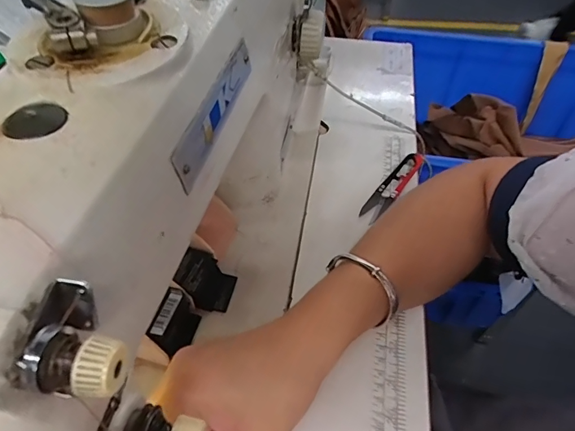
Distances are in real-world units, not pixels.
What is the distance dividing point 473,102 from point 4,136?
678mm

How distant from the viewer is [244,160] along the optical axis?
0.377m

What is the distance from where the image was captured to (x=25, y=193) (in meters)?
0.132

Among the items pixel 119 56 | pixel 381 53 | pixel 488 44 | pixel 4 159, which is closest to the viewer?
pixel 4 159

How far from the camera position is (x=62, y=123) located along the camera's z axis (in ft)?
0.496

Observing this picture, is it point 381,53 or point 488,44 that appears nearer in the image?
point 381,53

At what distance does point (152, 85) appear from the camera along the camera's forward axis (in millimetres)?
175

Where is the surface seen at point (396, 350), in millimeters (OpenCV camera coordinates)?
(85, 105, 328)

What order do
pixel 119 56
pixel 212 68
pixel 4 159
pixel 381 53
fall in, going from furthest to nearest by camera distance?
pixel 381 53 > pixel 212 68 > pixel 119 56 > pixel 4 159

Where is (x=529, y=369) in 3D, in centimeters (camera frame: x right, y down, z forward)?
(58.4, 37.2, 100.9)

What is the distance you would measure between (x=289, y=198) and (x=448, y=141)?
0.370m

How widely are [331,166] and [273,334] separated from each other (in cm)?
23.3

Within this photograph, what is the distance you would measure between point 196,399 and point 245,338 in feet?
0.149

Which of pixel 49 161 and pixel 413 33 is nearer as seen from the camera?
pixel 49 161

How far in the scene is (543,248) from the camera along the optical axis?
0.977 ft

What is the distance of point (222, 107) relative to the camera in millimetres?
219

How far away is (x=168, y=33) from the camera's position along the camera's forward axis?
0.626 ft

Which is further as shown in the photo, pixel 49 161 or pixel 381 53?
pixel 381 53

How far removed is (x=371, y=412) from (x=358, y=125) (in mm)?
318

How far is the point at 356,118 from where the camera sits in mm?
490

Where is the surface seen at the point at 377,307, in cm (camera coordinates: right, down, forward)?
(6.2, 6.3, 28.9)

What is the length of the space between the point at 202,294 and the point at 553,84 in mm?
717

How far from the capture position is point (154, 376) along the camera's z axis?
0.316 meters
